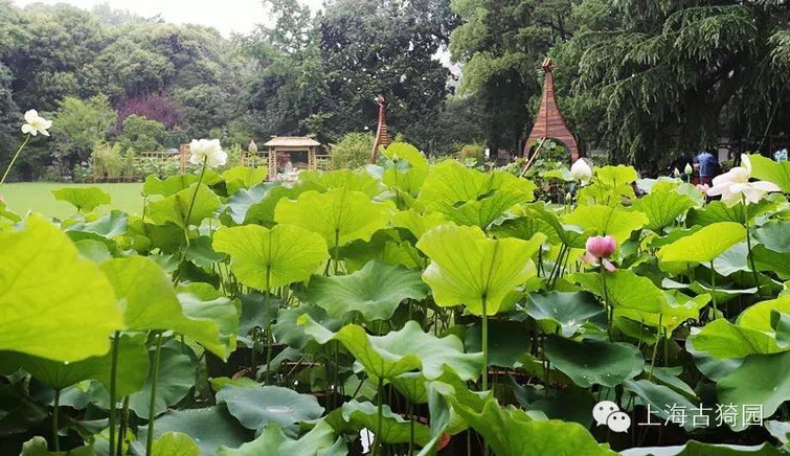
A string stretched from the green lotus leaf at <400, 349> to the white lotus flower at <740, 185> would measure 4 ft.
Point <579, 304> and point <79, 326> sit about 4 ft from each other.
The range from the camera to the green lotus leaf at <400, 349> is 8 ft.
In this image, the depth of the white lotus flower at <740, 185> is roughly 9 ft.
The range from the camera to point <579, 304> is 9 ft.
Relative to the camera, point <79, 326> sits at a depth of 8 ft.
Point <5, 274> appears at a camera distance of 8 ft.
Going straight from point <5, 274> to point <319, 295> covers 3 ft.
